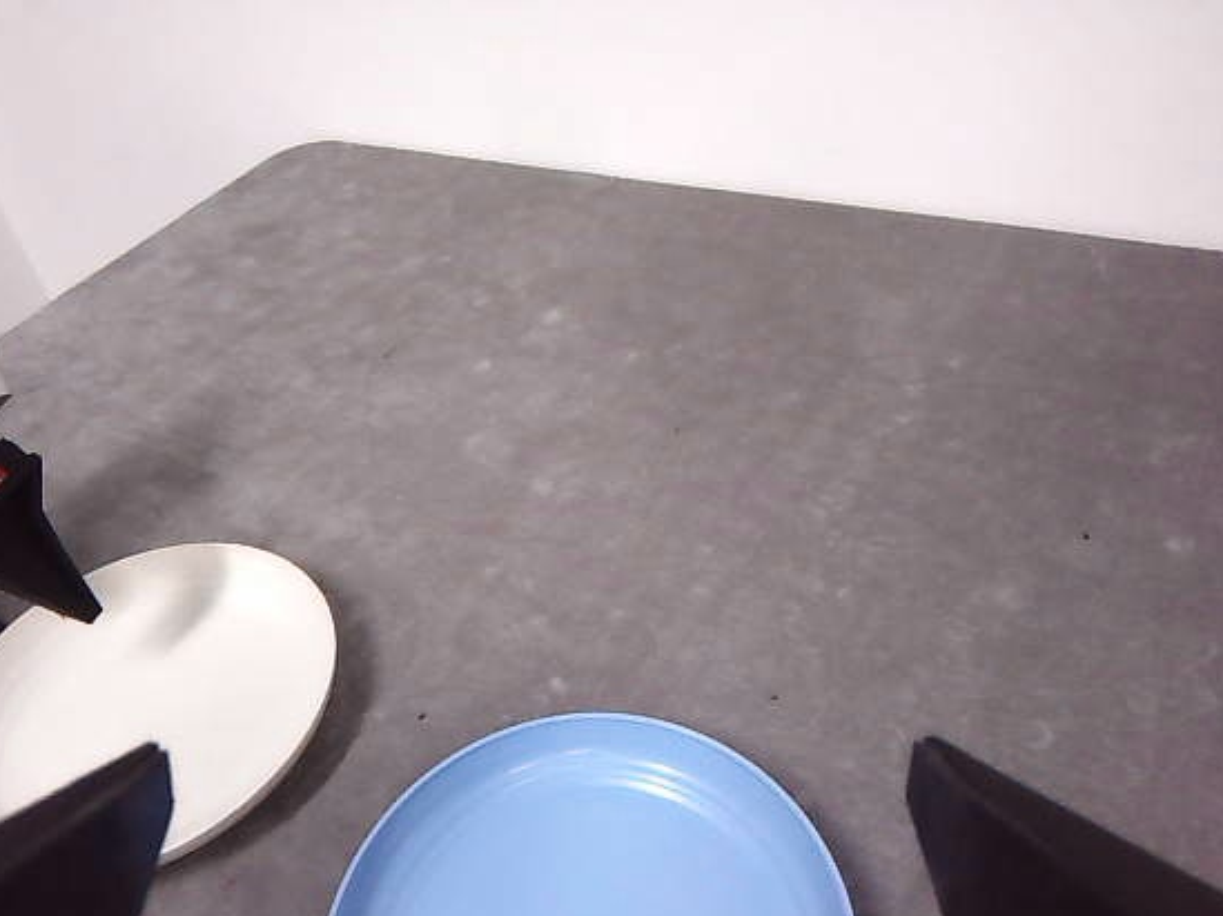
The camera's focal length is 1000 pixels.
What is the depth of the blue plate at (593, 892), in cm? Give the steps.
Actual size ≈ 19.2 cm
Edge pixels: (339, 891), (843, 891)
Size in pixels = 843 - 339 = 504 px
Distance from the camera = focal length × actual size / size in pixels = 1000 × 19.2 / 504 = 38.1 cm
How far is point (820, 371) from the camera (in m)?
0.627
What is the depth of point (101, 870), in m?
0.106
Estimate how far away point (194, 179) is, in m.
1.140
